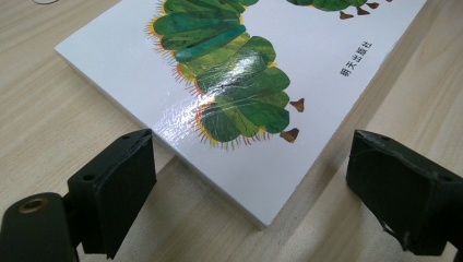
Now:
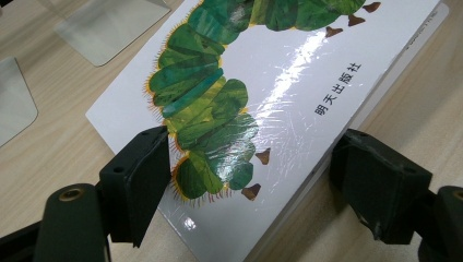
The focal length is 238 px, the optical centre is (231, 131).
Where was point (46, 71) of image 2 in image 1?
out of view
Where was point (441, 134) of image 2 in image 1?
[418, 115]
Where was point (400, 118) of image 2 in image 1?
[385, 98]
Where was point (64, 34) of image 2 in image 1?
out of view
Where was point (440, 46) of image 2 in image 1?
[415, 39]
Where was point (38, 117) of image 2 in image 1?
out of view
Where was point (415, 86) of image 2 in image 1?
[397, 72]
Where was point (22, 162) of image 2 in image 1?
out of view
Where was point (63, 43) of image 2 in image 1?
out of view
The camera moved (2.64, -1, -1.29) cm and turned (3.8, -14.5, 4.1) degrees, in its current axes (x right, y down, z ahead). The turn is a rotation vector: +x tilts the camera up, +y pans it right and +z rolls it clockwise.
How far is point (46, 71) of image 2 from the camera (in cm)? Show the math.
Match in image 1: out of view, so can't triangulate
Depth: about 22.3 cm
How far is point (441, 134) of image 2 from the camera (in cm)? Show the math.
Match in image 1: (418, 115)
Lens distortion: small
Without the rotation = (418, 115) rotated by (-3.8, 14.5, -4.1) degrees = (540, 109)
Disparity in x = 540 - 441 = 99 px
Pixels from centre = 540 - 231 = 309 px
Depth = (focal length * move right - pixels from centre * move ahead) / disparity = (238 * 2.64 - 309 * (-1.29)) / 99 = (628.32 - (-398.61)) / 99 = 1026.93 / 99 = 10.4 cm
